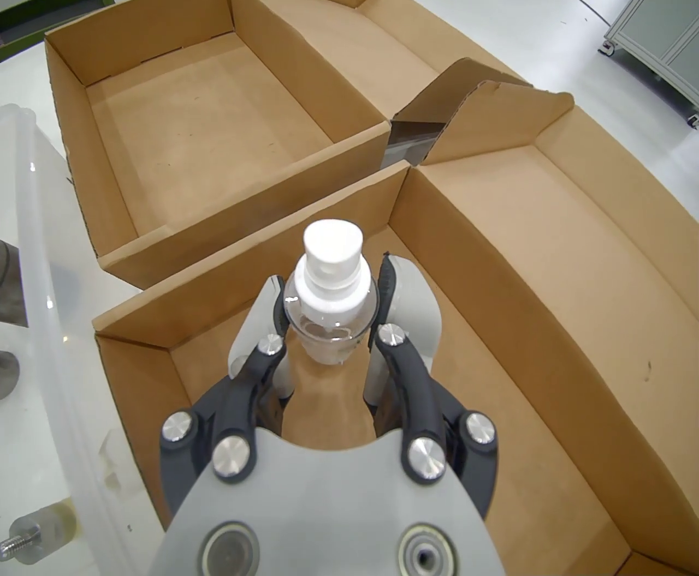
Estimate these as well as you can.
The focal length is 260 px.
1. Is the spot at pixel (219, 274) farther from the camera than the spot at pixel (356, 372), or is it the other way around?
the spot at pixel (356, 372)
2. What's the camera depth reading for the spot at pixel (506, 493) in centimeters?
16.2 cm
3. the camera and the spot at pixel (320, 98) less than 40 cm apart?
yes
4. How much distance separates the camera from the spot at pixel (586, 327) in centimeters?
14.2 cm
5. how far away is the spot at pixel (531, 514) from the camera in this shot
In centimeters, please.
15.7 cm
